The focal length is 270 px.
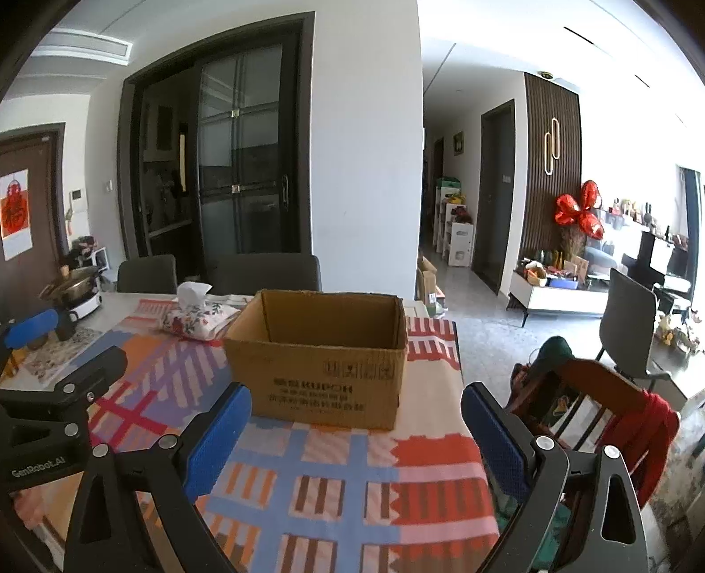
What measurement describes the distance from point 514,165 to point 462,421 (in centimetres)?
261.0

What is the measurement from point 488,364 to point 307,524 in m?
1.678

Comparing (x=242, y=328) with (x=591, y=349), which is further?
(x=591, y=349)

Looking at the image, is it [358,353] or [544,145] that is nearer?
[358,353]

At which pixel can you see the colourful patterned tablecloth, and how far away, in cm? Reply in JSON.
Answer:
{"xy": [335, 488], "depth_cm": 26.4}

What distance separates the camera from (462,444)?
315mm

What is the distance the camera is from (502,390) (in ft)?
4.413

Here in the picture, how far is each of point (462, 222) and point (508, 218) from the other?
3.236 ft

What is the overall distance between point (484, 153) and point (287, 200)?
8.609 ft

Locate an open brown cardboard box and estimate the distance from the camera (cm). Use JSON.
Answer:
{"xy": [317, 354], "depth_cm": 30.1}

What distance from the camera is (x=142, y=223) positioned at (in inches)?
66.01

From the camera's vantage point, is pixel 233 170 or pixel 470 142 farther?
pixel 470 142

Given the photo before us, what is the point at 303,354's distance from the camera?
30.3 cm

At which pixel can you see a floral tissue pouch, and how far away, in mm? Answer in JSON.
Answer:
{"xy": [197, 316], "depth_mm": 555}

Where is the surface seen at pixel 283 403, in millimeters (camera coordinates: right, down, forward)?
(-97, 161, 347)

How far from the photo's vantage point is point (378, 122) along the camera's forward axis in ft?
4.088

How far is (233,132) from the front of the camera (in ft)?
4.546

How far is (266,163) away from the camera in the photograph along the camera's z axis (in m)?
1.459

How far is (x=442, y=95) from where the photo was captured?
2838mm

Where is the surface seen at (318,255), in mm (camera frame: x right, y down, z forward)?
(-192, -177, 1530)
